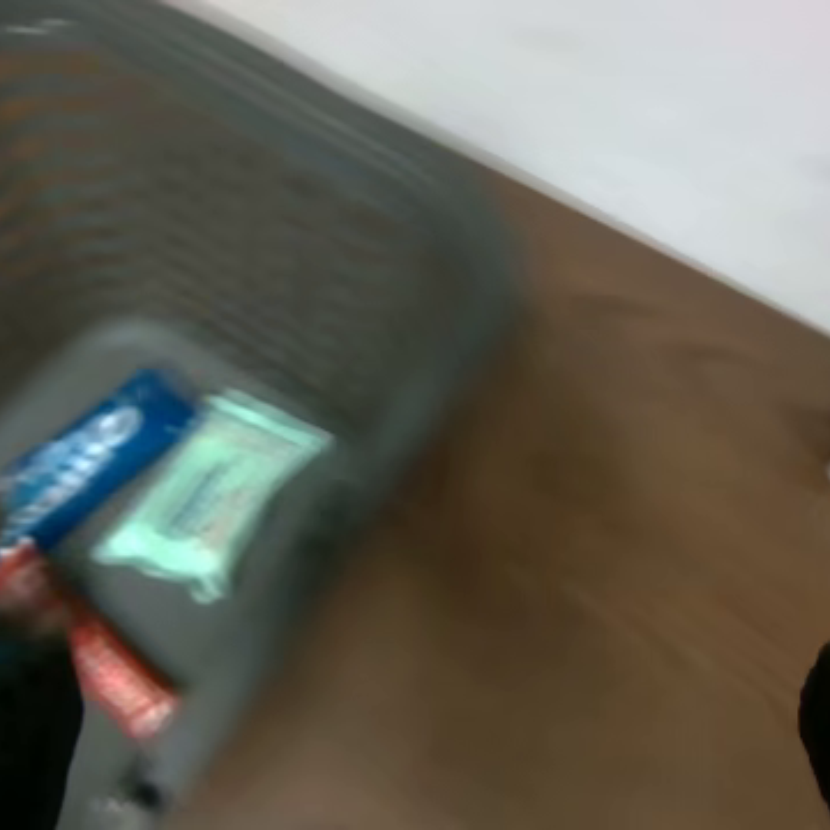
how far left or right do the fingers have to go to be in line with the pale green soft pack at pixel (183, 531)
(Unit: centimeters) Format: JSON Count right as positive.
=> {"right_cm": -15.4}
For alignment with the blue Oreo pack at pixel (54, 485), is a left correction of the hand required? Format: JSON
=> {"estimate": true}
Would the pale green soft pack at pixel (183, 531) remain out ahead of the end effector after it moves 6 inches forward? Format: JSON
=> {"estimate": true}
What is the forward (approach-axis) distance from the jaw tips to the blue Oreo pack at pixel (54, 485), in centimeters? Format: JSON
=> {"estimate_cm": 31.8}
